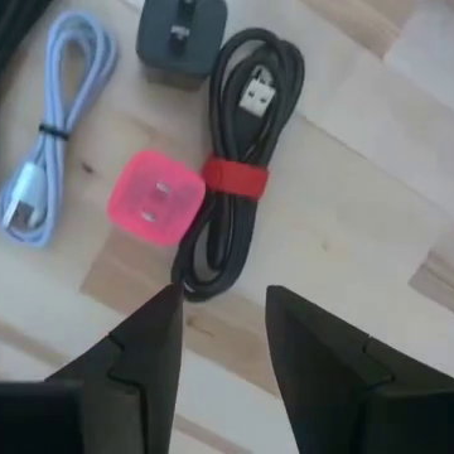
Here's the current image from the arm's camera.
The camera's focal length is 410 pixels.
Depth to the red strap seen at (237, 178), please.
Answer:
18.0 centimeters
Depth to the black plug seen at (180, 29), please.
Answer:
15.5 centimeters
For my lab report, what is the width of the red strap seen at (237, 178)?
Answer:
1.4 centimeters
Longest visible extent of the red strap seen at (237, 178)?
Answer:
2.9 centimeters
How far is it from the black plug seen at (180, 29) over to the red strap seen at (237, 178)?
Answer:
6.4 centimeters
